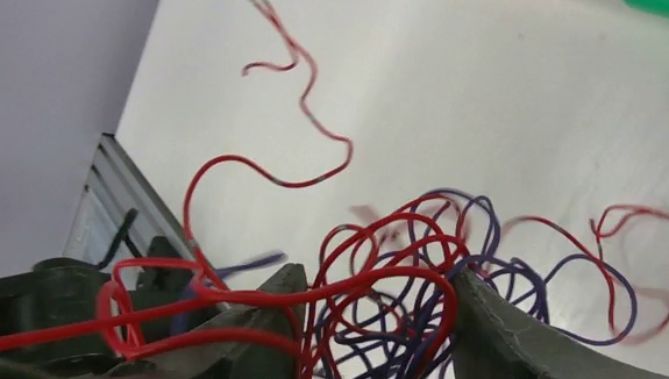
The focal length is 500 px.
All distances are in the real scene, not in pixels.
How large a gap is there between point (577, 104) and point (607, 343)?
0.379ft

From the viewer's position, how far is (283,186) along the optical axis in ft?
1.29

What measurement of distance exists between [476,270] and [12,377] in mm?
248

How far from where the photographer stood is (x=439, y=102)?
0.30 metres

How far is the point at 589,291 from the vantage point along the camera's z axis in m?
0.22

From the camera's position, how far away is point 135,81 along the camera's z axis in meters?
0.60

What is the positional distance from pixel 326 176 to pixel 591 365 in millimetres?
297

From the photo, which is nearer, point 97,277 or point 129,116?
point 97,277

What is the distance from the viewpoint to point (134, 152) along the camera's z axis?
0.59 meters

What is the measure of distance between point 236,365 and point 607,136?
216mm

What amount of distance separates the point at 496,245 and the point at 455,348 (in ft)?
0.48

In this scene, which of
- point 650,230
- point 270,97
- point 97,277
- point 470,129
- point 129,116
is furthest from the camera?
point 129,116

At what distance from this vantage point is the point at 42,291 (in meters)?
0.36

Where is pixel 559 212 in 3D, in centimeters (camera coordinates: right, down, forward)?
(11.1, 1.1, 23.9)

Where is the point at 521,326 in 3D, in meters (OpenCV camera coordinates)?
(0.035, 0.026, 0.090)

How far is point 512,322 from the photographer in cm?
9.2

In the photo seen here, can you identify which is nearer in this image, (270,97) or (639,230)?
(639,230)

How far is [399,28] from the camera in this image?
329 millimetres

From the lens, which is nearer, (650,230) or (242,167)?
(650,230)

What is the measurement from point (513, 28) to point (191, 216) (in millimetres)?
334

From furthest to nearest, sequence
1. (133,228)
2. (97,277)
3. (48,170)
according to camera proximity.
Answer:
(48,170), (133,228), (97,277)

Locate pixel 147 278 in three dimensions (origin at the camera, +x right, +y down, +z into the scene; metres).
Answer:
(-0.182, 0.088, 0.505)

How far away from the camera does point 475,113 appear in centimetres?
28.1
